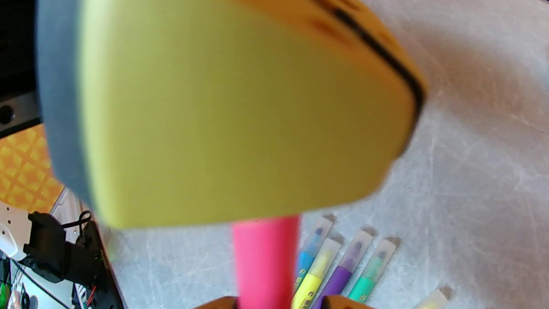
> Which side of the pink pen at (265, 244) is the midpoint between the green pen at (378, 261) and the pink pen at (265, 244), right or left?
right
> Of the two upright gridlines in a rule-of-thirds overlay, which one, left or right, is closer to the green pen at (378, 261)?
right
